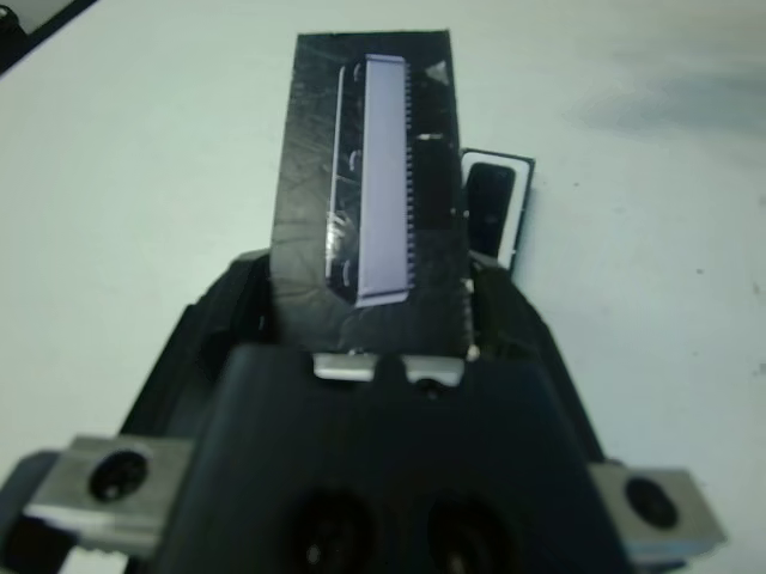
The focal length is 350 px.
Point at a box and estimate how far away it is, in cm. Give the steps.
Location: (371, 236)
Opposite edges: (277, 199), (461, 192)
Span in pixels = sqrt((461 - 277)^2 + (199 - 192)^2) = 184 px
Physical span: about 5.4 cm
Distance = focal length * physical span / span in pixels = 350 * 5.4 / 184 = 10.3 cm
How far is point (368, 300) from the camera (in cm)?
9.3
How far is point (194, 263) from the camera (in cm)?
25.3
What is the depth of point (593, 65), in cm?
32.4
